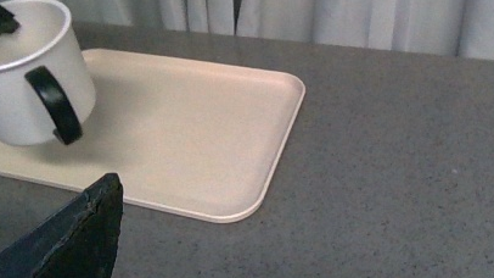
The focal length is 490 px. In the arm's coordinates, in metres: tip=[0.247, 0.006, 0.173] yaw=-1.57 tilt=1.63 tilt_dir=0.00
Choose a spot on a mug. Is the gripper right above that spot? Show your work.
Mug: at (24, 78)
Where the gripper would land: below the image
Error right in the image ≈ -0.203 m
Error up in the image ≈ 0.242 m
Image right, in the arm's axes = (cos(yaw), sin(yaw)) = (cos(-1.57), sin(-1.57)) = (0.001, -1.000)
Image up, in the arm's axes = (-sin(yaw), cos(yaw)) = (1.000, 0.001)
Move = error right × image right + error up × image up = -0.203 × (0.001, -1.000) + 0.242 × (1.000, 0.001) = (0.242, 0.203) m
New position = tip + move = (0.247, 0.006) + (0.242, 0.203) = (0.489, 0.209) m
Distance to move = √(0.242² + 0.203²) = 0.316 m
Lined up (within 0.02 m)? 0.316 ≥ 0.02, so no
